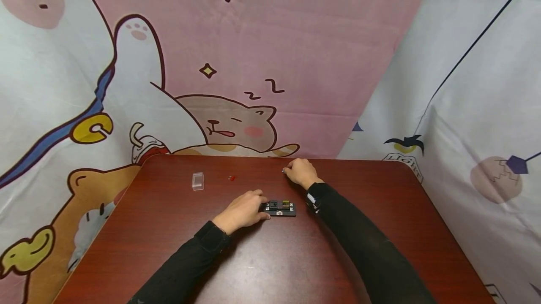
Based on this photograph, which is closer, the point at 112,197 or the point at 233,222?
the point at 233,222

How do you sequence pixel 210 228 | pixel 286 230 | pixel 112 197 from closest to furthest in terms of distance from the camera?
1. pixel 210 228
2. pixel 286 230
3. pixel 112 197

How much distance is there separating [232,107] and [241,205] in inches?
12.11

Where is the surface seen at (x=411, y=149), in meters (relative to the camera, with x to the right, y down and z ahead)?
(0.502, -0.012, 0.700)

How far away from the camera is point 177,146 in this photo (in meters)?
0.725

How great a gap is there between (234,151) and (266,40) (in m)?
0.440

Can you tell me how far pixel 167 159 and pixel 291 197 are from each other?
50.1 cm

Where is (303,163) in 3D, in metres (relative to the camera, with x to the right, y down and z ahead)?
(0.099, 0.037, 0.614)

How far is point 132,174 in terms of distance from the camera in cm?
67.2

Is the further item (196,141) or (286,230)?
(196,141)

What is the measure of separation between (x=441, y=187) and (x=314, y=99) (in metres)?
0.464

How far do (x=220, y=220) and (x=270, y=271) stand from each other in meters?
0.193

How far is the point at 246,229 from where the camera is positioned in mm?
565

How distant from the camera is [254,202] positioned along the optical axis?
20.25 inches

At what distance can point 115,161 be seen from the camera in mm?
585

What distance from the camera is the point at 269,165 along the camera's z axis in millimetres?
738

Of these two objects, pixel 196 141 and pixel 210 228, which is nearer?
pixel 210 228

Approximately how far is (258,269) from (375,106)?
1.890 ft

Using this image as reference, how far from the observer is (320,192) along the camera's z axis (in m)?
0.515

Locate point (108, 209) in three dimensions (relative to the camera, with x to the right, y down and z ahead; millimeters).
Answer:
(-513, 199, 616)

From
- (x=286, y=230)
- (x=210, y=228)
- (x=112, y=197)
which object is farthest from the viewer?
(x=112, y=197)

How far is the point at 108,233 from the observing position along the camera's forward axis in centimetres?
54.5

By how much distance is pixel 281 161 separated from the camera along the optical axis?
753 mm
